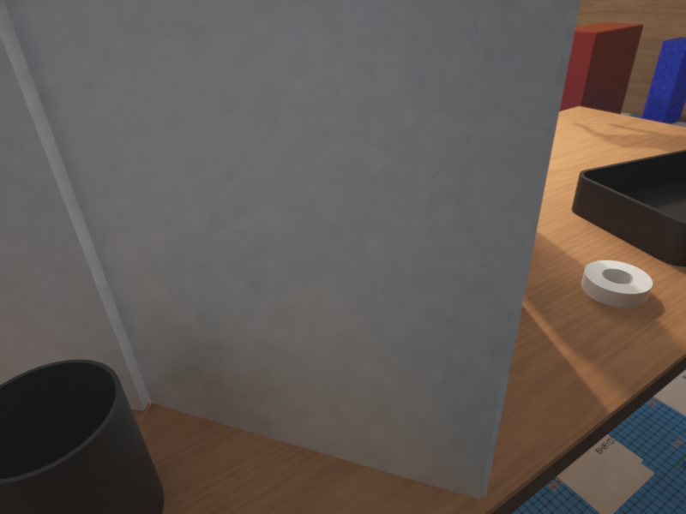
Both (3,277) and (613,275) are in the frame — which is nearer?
(3,277)

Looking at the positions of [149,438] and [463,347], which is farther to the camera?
[149,438]

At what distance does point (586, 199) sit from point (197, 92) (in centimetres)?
61.3

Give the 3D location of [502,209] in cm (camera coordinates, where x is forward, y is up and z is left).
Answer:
(22.6, 2.3, -7.6)

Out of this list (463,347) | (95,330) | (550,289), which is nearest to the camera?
(463,347)

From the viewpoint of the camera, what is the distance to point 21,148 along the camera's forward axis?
0.298 m

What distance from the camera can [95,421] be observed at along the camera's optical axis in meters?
0.350

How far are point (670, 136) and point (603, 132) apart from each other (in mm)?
128

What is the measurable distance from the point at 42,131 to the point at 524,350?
1.447 feet

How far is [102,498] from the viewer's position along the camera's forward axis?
281mm

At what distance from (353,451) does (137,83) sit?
0.293 metres

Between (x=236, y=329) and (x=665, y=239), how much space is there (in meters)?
0.538

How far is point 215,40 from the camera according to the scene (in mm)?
232

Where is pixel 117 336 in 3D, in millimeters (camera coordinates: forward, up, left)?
(379, -64, 181)

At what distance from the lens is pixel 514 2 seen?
7.17 inches

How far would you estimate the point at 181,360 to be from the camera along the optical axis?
38.1 centimetres

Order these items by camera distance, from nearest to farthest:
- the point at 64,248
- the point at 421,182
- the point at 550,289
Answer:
the point at 421,182 < the point at 64,248 < the point at 550,289

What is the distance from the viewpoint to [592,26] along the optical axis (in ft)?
7.178

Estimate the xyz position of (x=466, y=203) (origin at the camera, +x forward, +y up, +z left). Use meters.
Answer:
(0.230, 0.026, -0.060)

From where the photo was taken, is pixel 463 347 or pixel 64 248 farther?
pixel 64 248

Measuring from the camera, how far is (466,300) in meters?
0.259

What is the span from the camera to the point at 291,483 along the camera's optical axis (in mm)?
358

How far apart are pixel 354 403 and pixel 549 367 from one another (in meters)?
0.219
